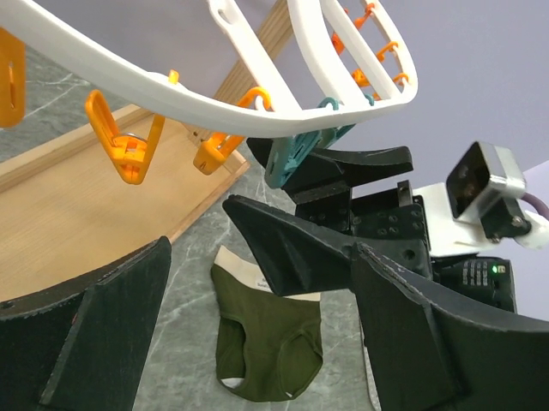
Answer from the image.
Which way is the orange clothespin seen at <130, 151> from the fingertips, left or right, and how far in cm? Left 6.6 centimetres
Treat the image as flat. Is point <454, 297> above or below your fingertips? Below
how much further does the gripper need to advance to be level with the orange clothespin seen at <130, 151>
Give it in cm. Approx. 4.6 centimetres
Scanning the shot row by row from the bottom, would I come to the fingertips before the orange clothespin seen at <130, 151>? Yes
